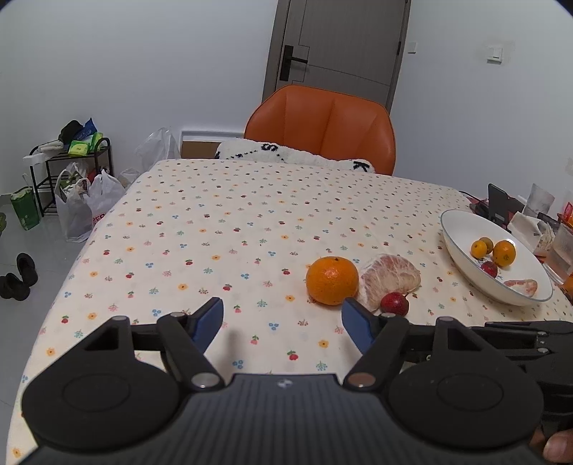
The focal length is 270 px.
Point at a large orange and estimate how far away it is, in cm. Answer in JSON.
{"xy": [333, 277], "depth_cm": 20.1}
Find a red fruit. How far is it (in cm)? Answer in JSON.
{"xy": [393, 302], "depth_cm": 20.1}
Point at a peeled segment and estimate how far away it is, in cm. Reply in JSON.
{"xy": [389, 273], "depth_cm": 23.7}
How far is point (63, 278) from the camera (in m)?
1.061
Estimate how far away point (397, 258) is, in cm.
25.1
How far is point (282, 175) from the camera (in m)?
0.444
